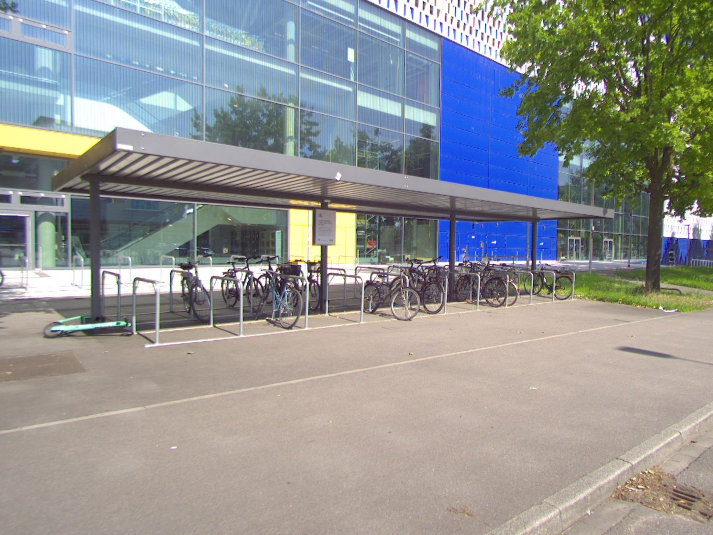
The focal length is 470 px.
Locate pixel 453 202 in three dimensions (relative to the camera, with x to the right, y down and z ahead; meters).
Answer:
(2.30, -1.49, 11.14)

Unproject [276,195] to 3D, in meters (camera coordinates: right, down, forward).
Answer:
(-1.55, -1.35, 9.32)

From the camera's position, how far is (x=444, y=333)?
7.82 metres

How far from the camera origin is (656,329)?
29.7 feet

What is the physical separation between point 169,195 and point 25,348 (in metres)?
4.99

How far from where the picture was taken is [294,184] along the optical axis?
8.37m

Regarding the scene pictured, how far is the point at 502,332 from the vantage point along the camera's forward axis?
8183 mm

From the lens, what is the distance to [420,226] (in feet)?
178

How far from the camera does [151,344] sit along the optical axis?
6542 millimetres

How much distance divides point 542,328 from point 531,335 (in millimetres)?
945

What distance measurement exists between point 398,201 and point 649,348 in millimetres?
5915

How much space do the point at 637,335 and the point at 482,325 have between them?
2736 millimetres

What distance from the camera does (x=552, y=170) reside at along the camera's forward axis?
41985 mm

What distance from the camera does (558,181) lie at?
4281 centimetres

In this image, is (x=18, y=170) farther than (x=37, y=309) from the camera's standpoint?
Yes

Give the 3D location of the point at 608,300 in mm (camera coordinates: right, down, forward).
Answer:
(7583, 963, 13933)

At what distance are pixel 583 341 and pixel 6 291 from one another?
1369 cm

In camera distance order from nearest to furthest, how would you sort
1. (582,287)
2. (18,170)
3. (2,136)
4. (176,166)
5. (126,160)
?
(126,160) → (176,166) → (582,287) → (2,136) → (18,170)

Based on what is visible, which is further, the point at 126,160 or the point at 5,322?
the point at 5,322

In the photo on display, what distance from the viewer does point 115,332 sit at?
7570 millimetres

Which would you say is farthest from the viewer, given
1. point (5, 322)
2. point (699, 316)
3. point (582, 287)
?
point (582, 287)

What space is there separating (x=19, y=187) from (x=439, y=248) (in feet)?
76.3

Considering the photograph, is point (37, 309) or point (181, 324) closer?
point (181, 324)
